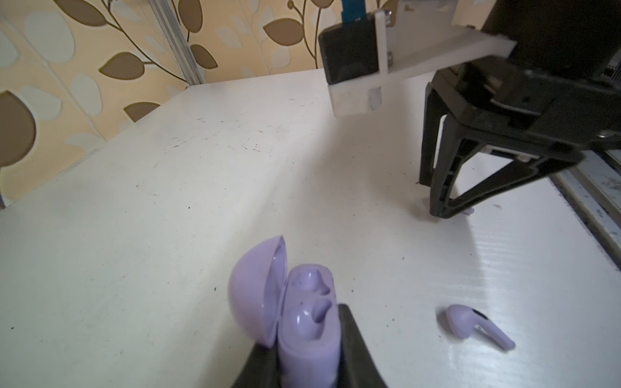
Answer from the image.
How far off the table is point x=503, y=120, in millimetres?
Around 96 millimetres.
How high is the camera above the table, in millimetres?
Around 159 millimetres.
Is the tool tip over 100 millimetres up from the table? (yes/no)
No.
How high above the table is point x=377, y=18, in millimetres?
Around 140 millimetres.
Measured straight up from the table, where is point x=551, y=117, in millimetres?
Around 102 millimetres.
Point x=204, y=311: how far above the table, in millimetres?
Around 0 millimetres.
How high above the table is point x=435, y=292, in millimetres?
Around 0 millimetres.
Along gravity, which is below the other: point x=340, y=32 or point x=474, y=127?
Point x=474, y=127.
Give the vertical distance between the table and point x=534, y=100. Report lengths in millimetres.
Around 109 millimetres.
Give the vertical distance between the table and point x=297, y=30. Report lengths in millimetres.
Around 72 millimetres.
